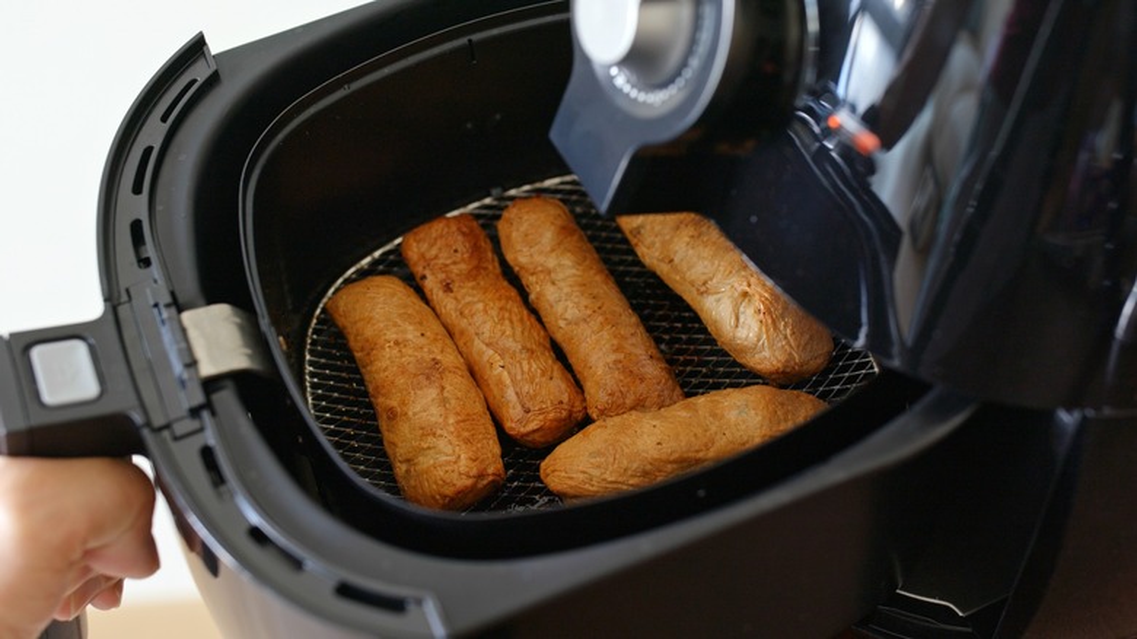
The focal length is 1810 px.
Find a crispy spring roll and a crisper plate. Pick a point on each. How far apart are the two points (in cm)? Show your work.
Crispy spring roll: pixel (672, 438), depth ≈ 63.4 cm
Crisper plate: pixel (522, 461), depth ≈ 67.6 cm
Offset across the image ≈ 5.5 cm
Depth offset = 67.6 − 63.4 = 4.2 cm
Straight-line distance = √(offset across the image² + depth offset²) = √(5.5² + 4.2²) = 6.9 cm
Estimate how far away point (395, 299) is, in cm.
69.6
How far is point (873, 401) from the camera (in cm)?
59.2
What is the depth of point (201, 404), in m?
0.554
